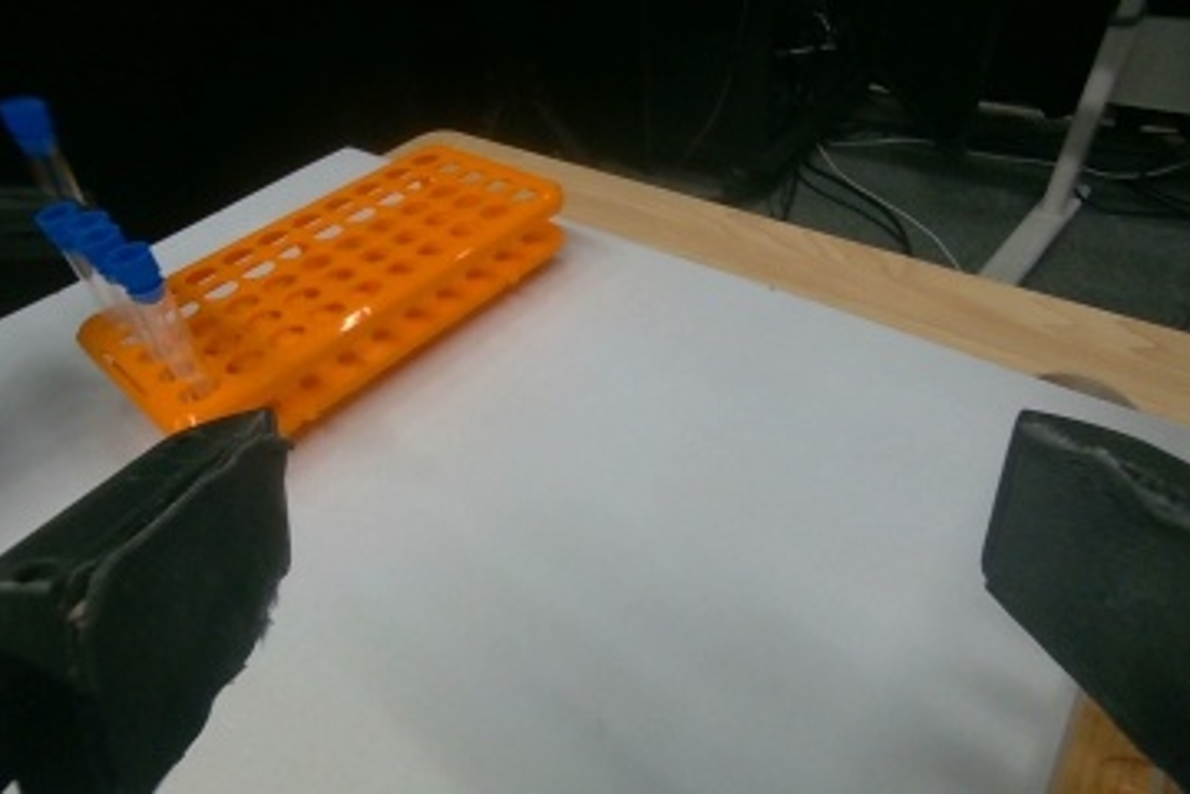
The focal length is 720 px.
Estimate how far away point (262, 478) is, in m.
0.08
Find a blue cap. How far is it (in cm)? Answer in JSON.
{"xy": [24, 114], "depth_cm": 29.9}
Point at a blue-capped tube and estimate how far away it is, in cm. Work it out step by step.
Position in the image: (157, 309)
Edge pixels: (122, 247), (198, 398)
Size in pixels = sqrt((198 - 122)^2 + (398 - 247)^2) = 169 px
True size: about 6.8 cm
Distance = focal length * true size / size in pixels = 720 * 6.8 / 169 = 29.0 cm
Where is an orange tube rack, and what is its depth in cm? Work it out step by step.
Position in the image: (322, 299)
Edge pixels: (139, 402), (557, 189)
Size in pixels = sqrt((557 - 139)^2 + (402 - 189)^2) = 469 px
True size: about 23.9 cm
Distance = focal length * true size / size in pixels = 720 * 23.9 / 469 = 36.7 cm
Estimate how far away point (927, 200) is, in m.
1.62
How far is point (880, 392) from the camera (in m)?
0.33
